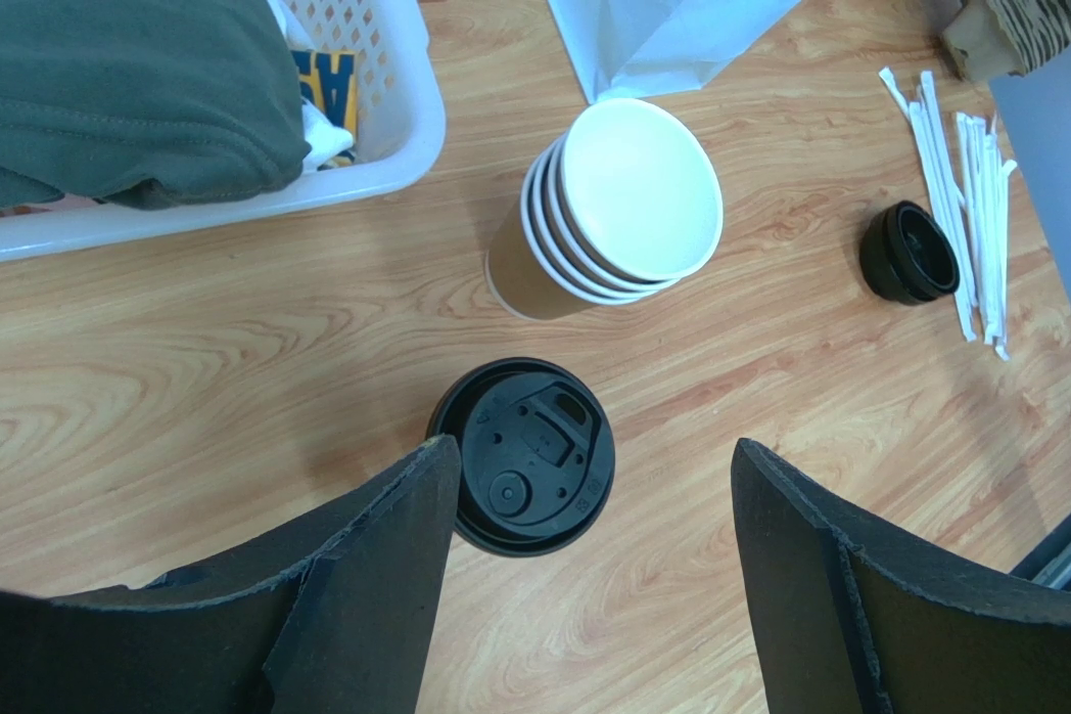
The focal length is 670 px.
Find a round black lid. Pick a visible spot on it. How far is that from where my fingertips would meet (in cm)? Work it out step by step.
Where the fingertips would meet: at (594, 459), depth ≈ 14.9 cm
Round black lid: at (523, 456), depth ≈ 28.3 cm
Ahead = object depth - fingertip depth = 28.3 - 14.9 = 13.4 cm
Right of the fingertips ≈ -3.1 cm
Down from the fingertips ≈ 1.6 cm
Total distance = √(ahead² + right² + down²) = √(13.4² + (-3.1)² + 1.6²) = 13.8 cm
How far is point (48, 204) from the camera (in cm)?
21.5
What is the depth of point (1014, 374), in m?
0.67
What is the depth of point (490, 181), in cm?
41.6
